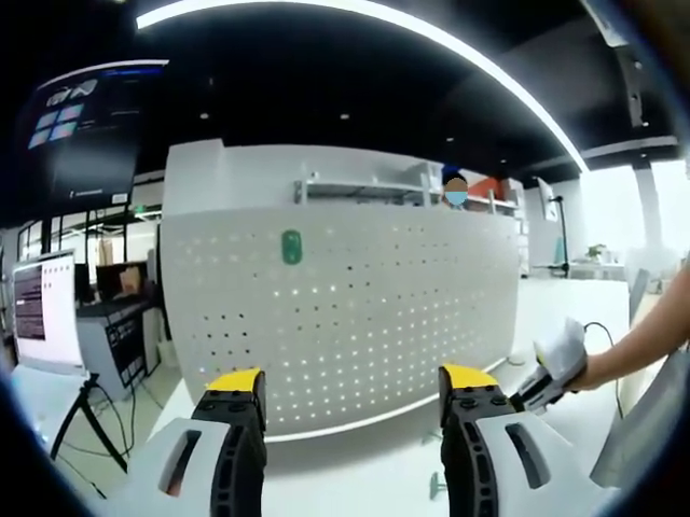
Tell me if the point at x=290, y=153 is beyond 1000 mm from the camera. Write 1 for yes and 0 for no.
1

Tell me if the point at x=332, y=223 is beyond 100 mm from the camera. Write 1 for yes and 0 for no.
1

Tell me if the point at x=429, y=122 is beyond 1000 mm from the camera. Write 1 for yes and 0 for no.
1

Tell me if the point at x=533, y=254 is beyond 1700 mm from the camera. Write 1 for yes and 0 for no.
1

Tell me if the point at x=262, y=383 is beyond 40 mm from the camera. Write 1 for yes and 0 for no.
1

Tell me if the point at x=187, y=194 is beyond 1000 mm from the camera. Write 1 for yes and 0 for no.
1

